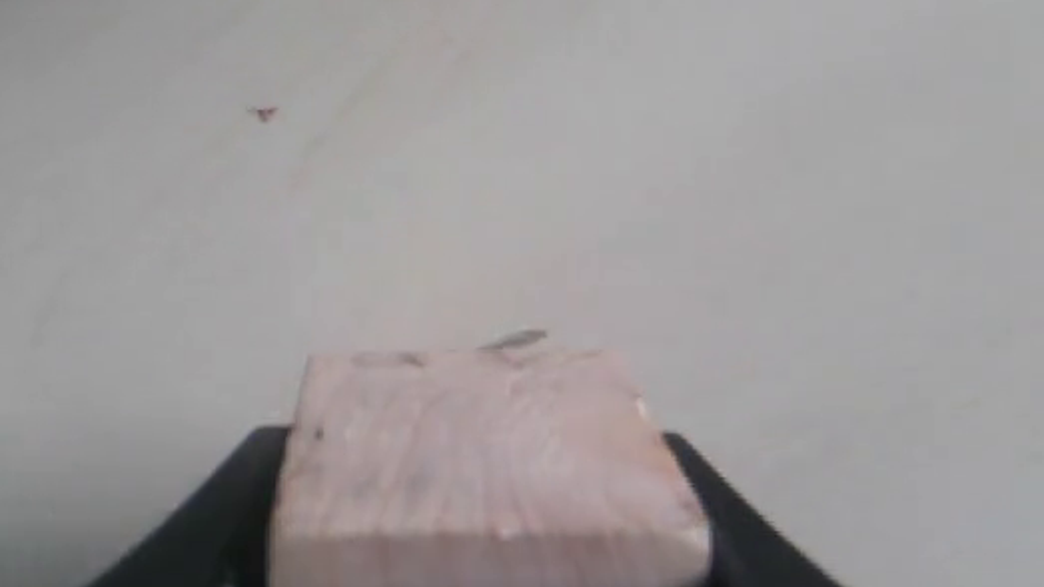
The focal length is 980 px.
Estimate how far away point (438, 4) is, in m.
0.148
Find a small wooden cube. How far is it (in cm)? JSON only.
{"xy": [492, 536], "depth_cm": 8.3}
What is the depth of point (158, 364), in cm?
15.5
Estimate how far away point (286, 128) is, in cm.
14.9
